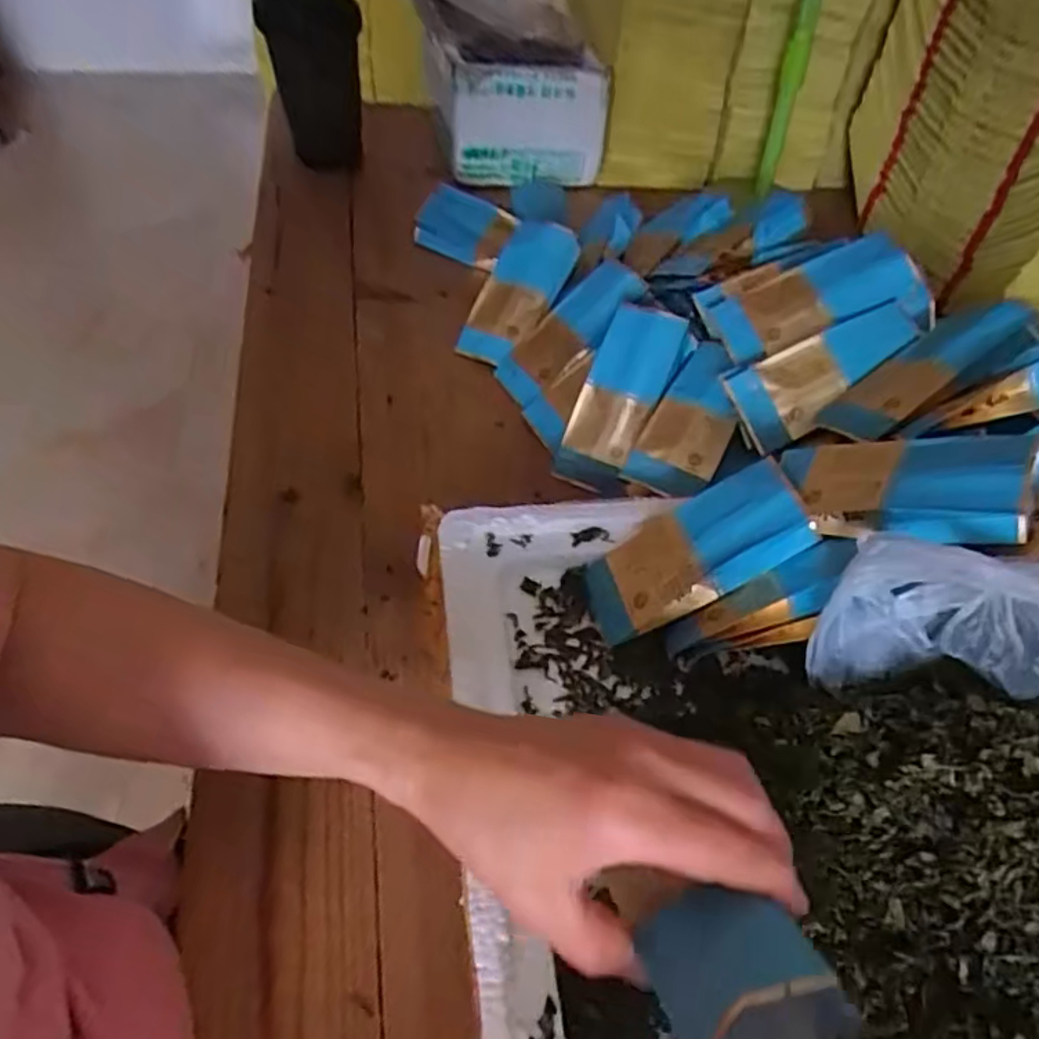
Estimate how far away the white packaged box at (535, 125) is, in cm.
72.6
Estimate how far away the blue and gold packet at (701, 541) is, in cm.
41.8
